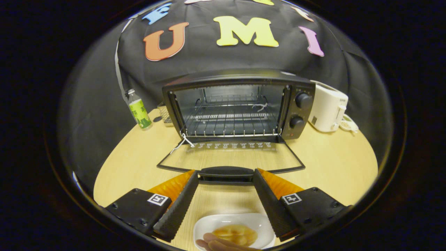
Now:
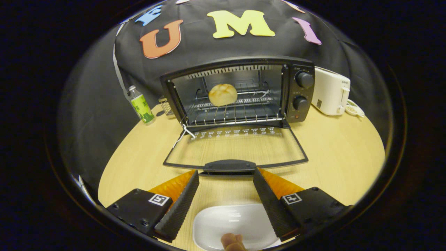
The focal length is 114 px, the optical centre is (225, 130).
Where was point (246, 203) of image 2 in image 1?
[244, 212]
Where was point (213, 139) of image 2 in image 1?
[211, 150]
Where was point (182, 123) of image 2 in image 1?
[182, 133]
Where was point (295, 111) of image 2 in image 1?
[291, 130]
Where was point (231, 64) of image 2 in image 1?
[234, 82]
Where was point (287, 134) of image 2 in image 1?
[282, 148]
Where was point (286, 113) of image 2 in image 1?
[282, 130]
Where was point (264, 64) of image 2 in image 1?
[268, 84]
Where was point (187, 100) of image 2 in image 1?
[187, 110]
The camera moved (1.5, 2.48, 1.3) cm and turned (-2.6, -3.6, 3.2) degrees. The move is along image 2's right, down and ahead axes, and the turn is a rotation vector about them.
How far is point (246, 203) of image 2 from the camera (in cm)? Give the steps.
Match in image 1: (244, 212)
Lens distortion: too large to triangulate
Depth ≈ 14.5 cm
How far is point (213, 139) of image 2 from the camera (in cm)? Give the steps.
Match in image 1: (211, 150)
Lens distortion: small
Corrected for the turn = (211, 150) rotated by (2.6, 3.6, -3.2) degrees = (219, 145)
Parallax in x = 219 − 213 = 6 px, too small to triangulate
Depth ≈ 28.1 cm
